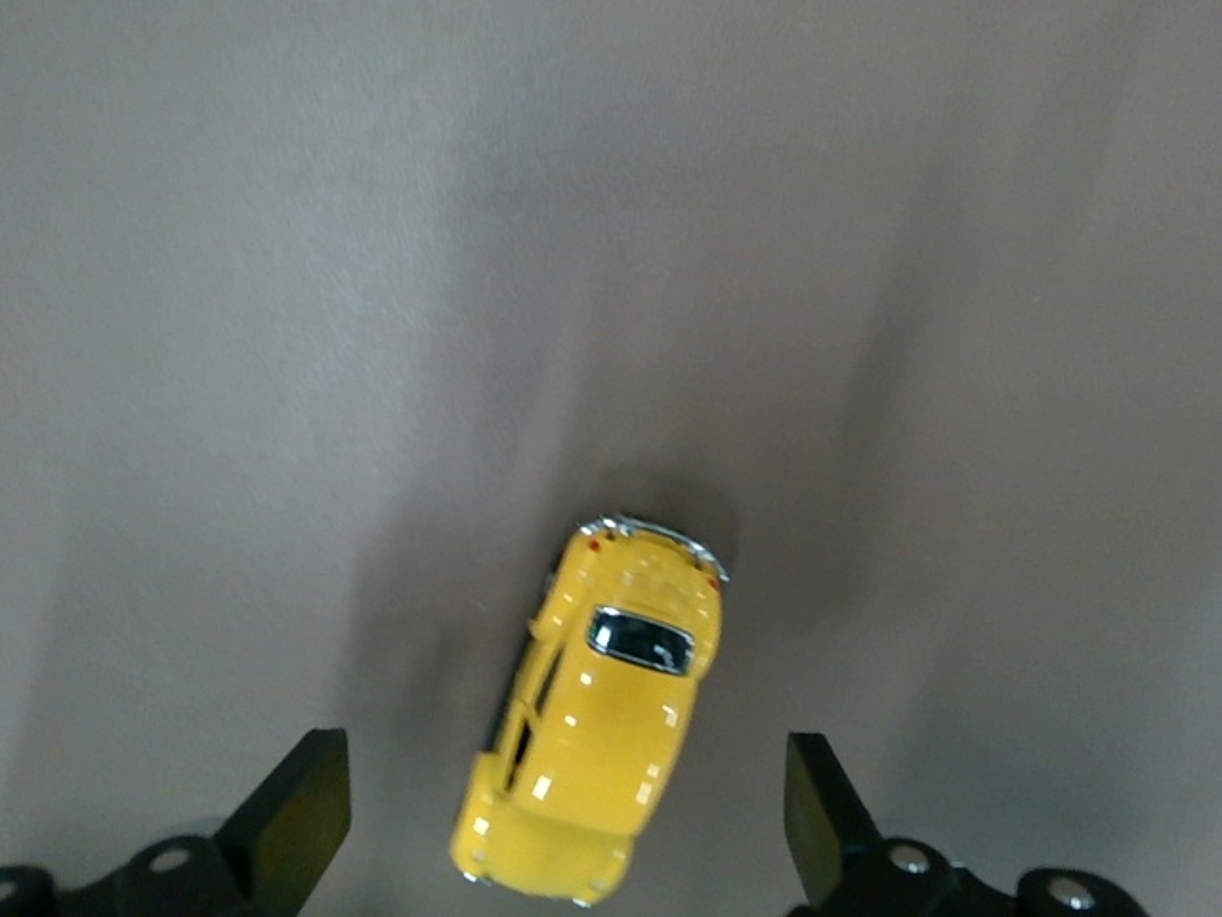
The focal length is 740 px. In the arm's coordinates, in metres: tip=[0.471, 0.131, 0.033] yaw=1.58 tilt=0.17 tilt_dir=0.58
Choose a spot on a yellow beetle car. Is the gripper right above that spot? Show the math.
Yellow beetle car: at (575, 765)
Going straight down, the gripper lands at: (568, 717)
Gap right in the image ≈ 0.001 m
Gap up in the image ≈ -0.013 m
Image right, in the arm's axes = (cos(yaw), sin(yaw)) = (cos(1.58), sin(1.58)) = (-0.009, 1.000)
Image up, in the arm's axes = (-sin(yaw), cos(yaw)) = (-1.000, -0.009)
Move = gap right × image right + gap up × image up = 0.001 × (-0.009, 1.000) + (-0.013) × (-1.000, -0.009) = (0.013, 0.001) m
Goal = tip + move = (0.471, 0.131) + (0.013, 0.001) = (0.484, 0.132) m
Length of the move = √(0.013² + 0.001²) = 0.013 m
Lined up (within 0.02 m)? 0.013 < 0.02, so yes
